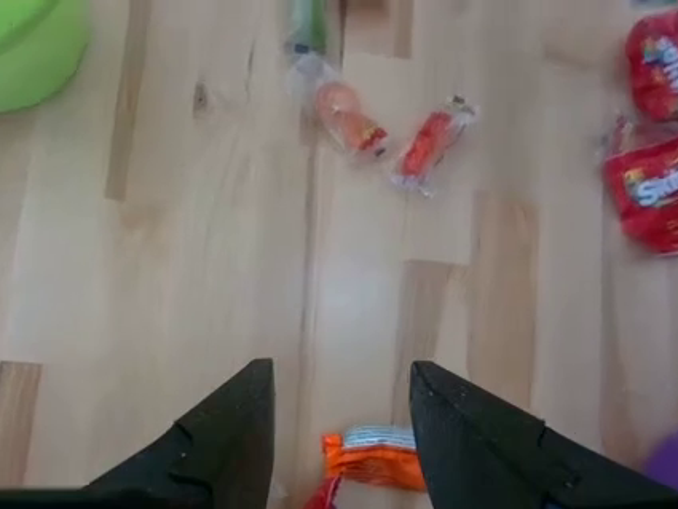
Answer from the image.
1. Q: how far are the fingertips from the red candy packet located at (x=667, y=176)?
Approx. 319 millimeters.
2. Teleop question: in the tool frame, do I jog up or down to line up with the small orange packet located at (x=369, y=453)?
Down.
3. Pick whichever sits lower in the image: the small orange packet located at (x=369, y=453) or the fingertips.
The small orange packet located at (x=369, y=453).
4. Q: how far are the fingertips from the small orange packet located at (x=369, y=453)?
Approx. 182 millimeters.
